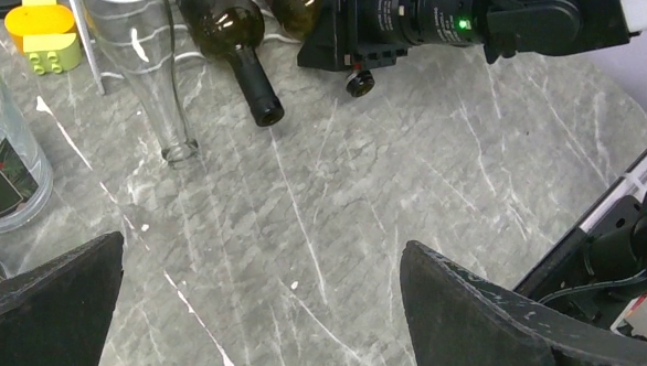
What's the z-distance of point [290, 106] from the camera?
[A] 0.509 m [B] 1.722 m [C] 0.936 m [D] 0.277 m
[A]

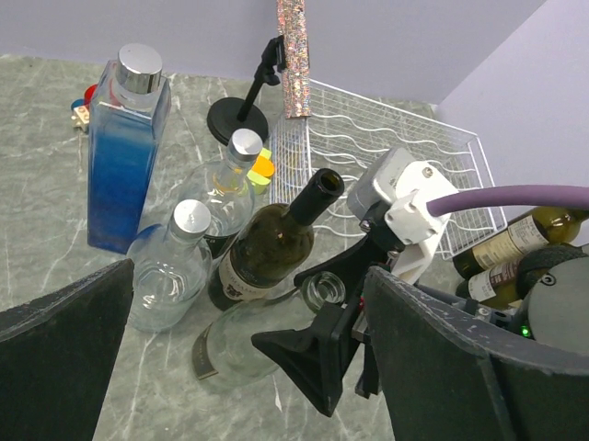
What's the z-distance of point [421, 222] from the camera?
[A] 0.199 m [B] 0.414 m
[A]

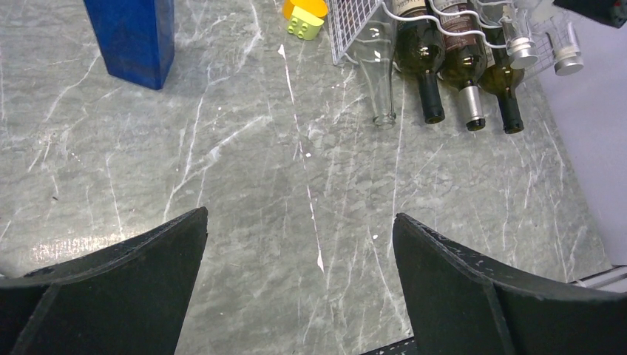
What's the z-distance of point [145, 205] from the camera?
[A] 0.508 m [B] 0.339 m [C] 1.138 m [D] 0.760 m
[B]

